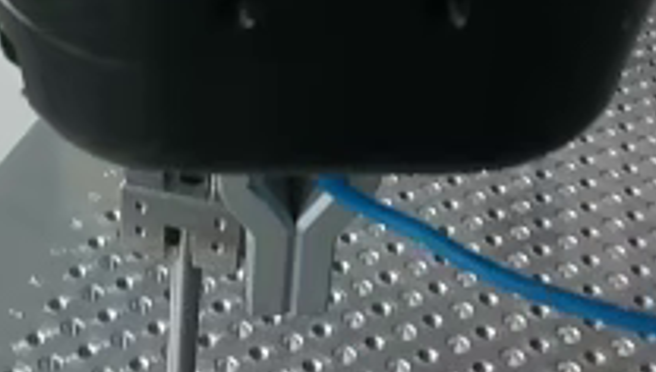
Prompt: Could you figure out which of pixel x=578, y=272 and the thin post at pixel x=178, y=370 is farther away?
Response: The farther one is pixel x=578, y=272.

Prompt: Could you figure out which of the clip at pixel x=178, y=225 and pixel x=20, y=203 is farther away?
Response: The farther one is pixel x=20, y=203.

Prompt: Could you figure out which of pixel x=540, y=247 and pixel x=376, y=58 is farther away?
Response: The farther one is pixel x=540, y=247.

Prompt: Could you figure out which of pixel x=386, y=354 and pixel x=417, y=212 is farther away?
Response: The farther one is pixel x=417, y=212.

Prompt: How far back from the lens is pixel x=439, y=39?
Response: 8.4 cm or so.

